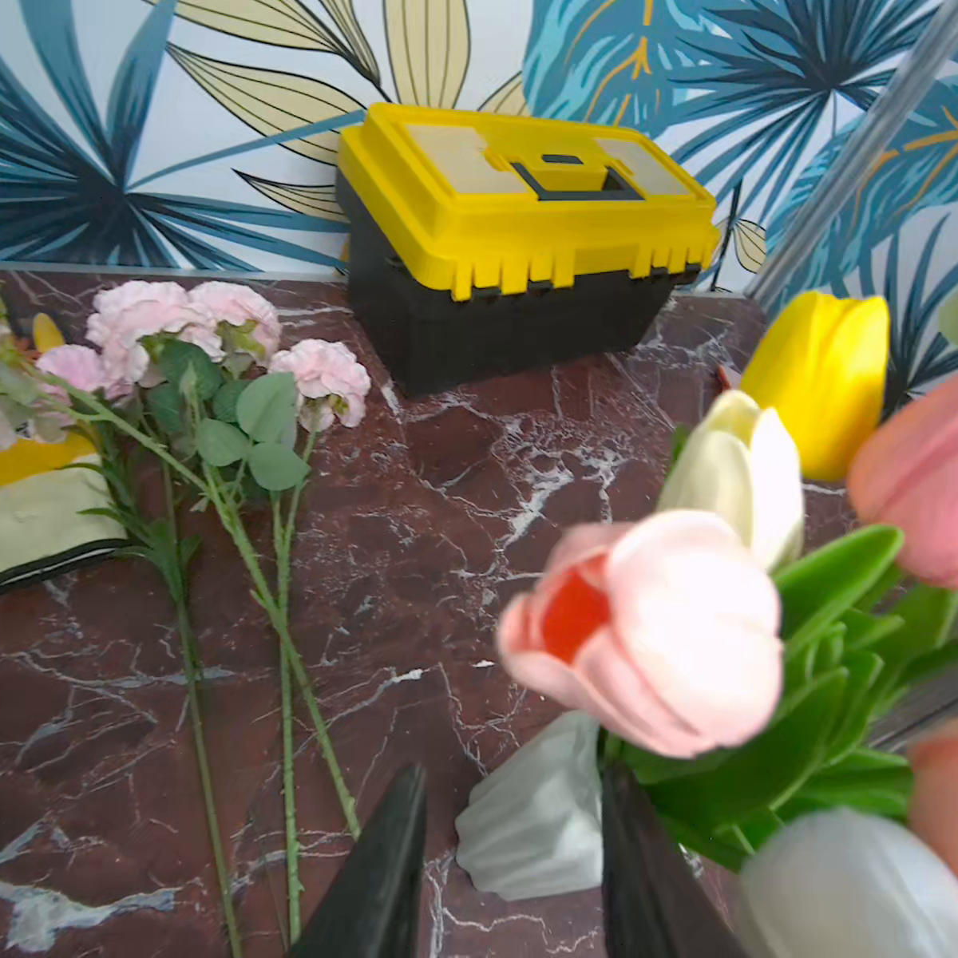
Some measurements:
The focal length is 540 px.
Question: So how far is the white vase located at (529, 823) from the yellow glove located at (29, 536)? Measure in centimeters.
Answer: 32.7cm

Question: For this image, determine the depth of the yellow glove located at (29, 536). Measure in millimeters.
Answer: 320mm

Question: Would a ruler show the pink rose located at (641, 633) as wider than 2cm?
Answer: Yes

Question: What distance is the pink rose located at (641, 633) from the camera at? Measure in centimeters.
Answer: 6.5cm

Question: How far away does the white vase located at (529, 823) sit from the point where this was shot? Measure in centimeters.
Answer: 22.1cm

